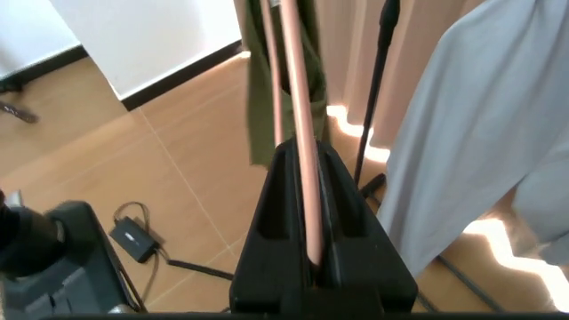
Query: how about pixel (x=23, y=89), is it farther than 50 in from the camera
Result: Yes
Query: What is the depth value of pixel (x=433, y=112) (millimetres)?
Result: Approximately 380 mm.
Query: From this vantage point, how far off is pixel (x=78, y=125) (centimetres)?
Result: Roughly 169.4 cm.
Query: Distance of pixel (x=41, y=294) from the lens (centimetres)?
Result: Close to 38.7 cm.
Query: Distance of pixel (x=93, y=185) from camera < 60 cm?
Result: No
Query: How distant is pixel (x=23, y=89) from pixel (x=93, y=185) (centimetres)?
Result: Roughly 114.0 cm.
